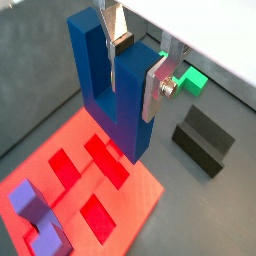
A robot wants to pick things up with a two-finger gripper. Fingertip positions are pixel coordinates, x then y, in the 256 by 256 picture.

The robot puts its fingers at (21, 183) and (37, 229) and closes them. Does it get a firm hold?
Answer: Yes

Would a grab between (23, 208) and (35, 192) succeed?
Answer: No

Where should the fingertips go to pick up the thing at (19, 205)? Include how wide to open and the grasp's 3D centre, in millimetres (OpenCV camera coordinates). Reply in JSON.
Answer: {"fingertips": [[10, 227], [49, 179]], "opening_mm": 73, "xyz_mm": [-155, 90, 256]}

